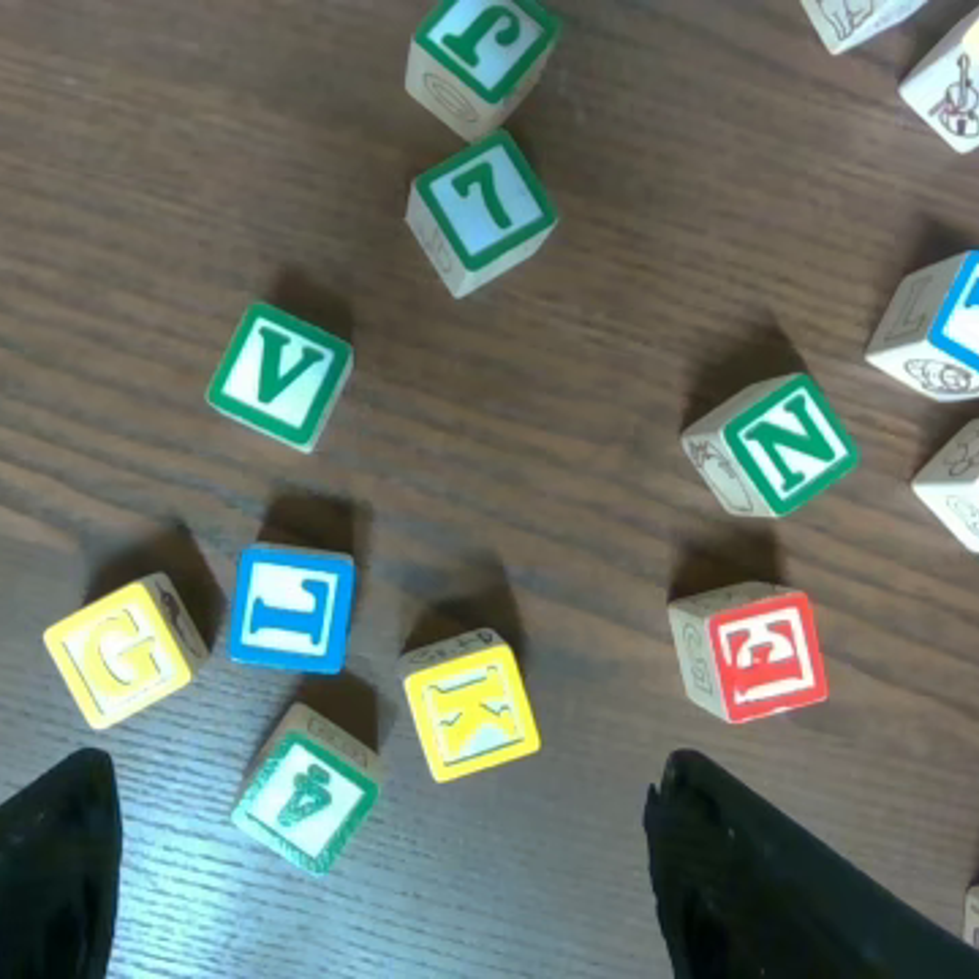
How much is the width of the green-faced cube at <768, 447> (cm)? Roughly 3.9 cm.
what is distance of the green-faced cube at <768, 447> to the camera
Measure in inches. Roughly 9.4 in.
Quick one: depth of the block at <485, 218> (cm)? Roughly 23.6 cm.
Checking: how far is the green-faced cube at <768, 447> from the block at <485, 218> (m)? Roughly 0.098 m.
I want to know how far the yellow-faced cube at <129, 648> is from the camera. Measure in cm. Roughly 23.1 cm.
